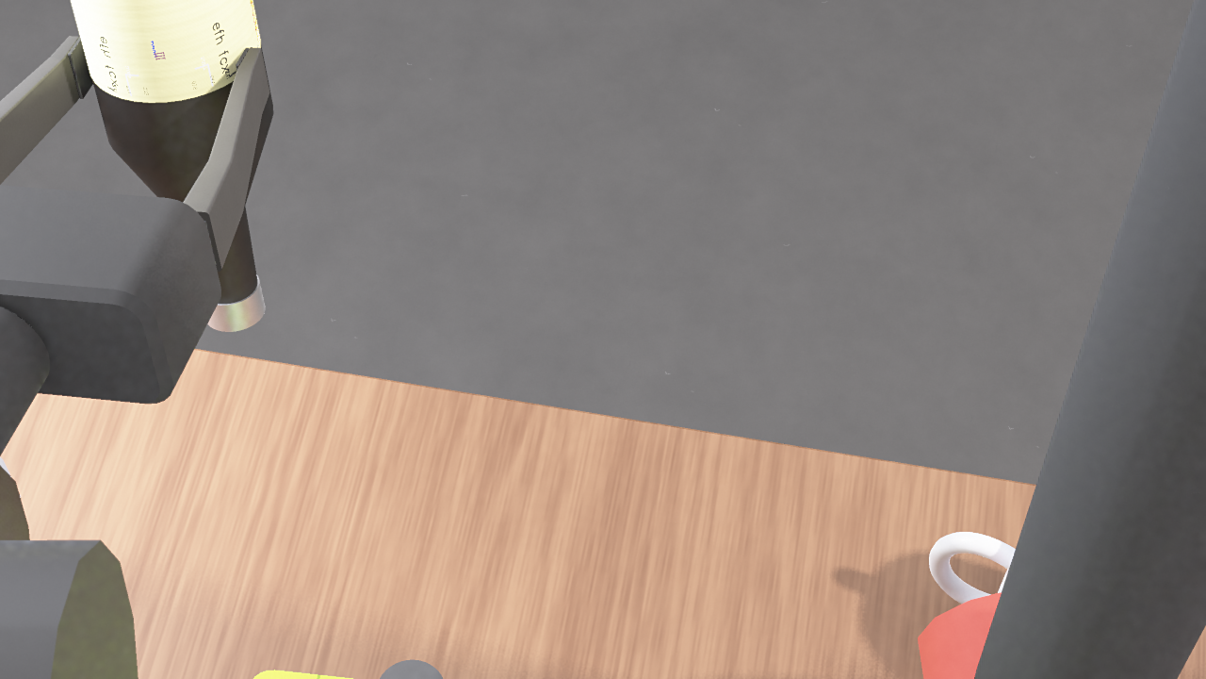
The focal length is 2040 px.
Which sits in front relative to the camera, the bottle at (x=176, y=107) or the spot at pixel (x=264, y=439)?
=> The bottle at (x=176, y=107), I think.
Which sits in front relative to the camera, the spot at pixel (x=342, y=420) or the spot at pixel (x=261, y=240)?
=> The spot at pixel (x=342, y=420), I think.
Which sits in front relative to the camera, the spot at pixel (x=927, y=608) or the spot at pixel (x=719, y=271)?
=> The spot at pixel (x=927, y=608), I think.
